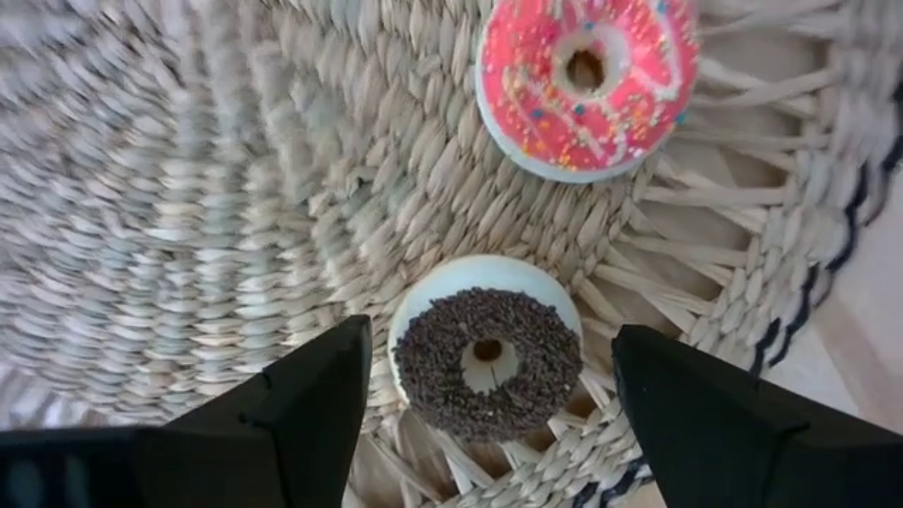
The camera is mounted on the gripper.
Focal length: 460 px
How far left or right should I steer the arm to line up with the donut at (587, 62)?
Right by 1.8 centimeters.

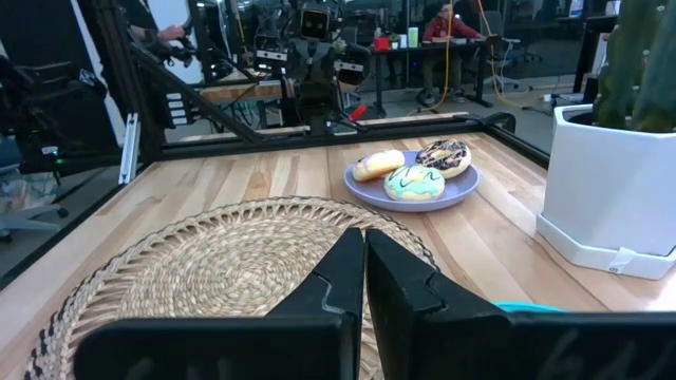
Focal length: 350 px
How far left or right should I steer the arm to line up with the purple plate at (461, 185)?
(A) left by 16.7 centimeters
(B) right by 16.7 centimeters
(B) right by 16.7 centimeters

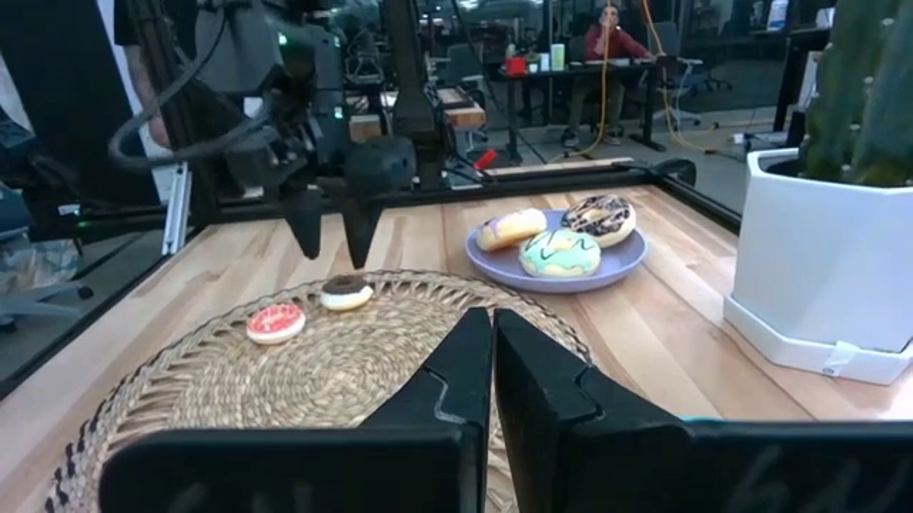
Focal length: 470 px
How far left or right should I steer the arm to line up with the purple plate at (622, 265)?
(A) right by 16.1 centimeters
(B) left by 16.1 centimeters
(A) right by 16.1 centimeters

